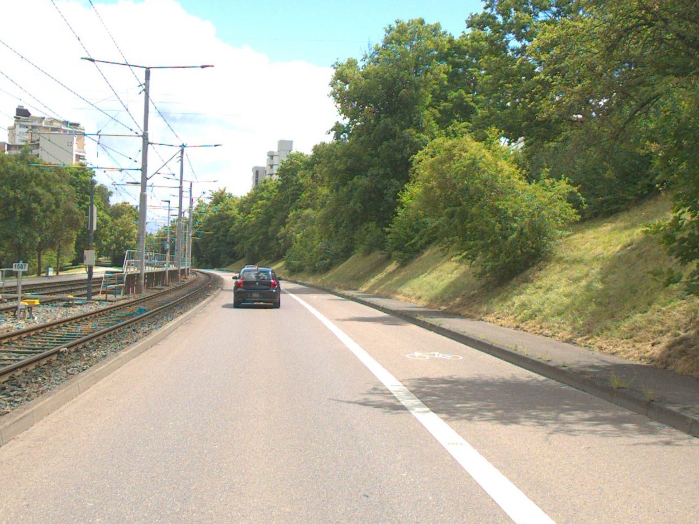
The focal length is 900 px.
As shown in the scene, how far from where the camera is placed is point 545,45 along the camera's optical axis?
42.6 feet

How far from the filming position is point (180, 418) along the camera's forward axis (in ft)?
29.8

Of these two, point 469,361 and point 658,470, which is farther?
point 469,361

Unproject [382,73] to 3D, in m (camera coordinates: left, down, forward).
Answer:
(-2.01, -11.02, 55.51)

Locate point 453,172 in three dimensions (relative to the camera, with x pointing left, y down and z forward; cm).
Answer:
(-308, -252, 2699)

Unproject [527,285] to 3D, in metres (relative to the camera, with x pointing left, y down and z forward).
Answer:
(-4.95, 0.63, 25.49)

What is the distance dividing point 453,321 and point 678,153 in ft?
35.0

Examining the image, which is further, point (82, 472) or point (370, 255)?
point (370, 255)

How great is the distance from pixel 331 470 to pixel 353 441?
117 centimetres

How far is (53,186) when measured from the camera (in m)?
70.5

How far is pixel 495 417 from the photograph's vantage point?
9515 mm

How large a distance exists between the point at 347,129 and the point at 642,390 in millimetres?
49844

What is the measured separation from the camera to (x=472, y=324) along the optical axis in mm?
22166

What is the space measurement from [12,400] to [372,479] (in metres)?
4.65

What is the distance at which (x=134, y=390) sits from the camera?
10.9 m

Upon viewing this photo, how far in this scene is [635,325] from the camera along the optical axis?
15993 millimetres

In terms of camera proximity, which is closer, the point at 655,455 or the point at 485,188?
the point at 655,455

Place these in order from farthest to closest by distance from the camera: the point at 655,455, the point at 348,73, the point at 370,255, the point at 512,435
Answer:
the point at 370,255
the point at 348,73
the point at 512,435
the point at 655,455

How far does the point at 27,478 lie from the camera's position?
633 centimetres

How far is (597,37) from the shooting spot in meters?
13.1

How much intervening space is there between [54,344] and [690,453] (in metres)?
12.3

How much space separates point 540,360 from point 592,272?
8404mm

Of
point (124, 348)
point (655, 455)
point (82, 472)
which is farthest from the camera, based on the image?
point (124, 348)
